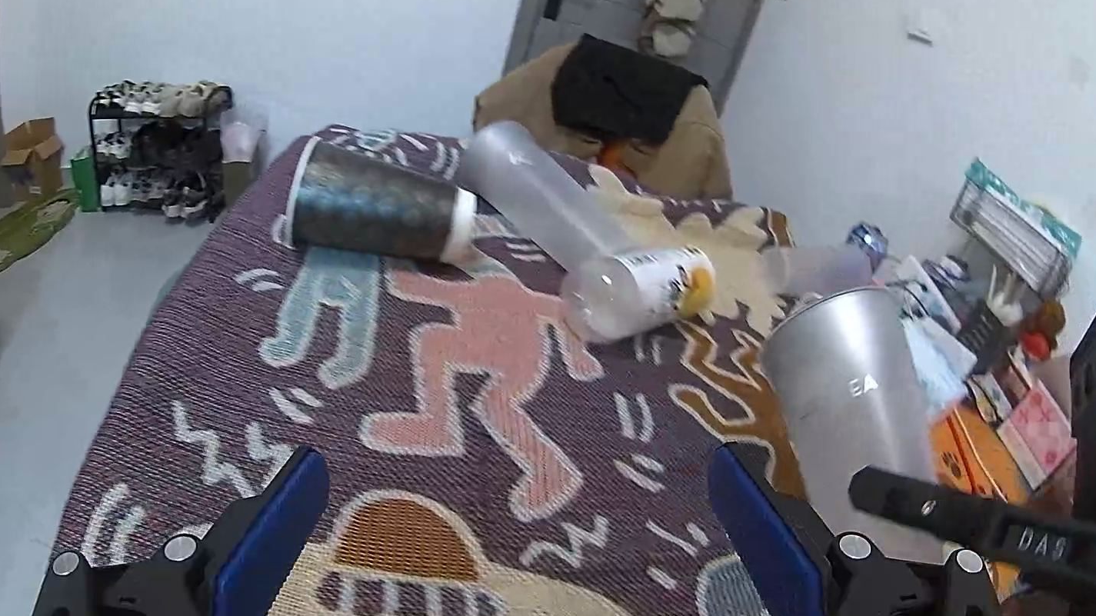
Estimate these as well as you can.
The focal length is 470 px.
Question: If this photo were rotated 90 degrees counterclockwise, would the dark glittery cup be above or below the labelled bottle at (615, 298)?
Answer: Below.

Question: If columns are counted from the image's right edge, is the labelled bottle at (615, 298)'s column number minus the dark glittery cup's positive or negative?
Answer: Negative.

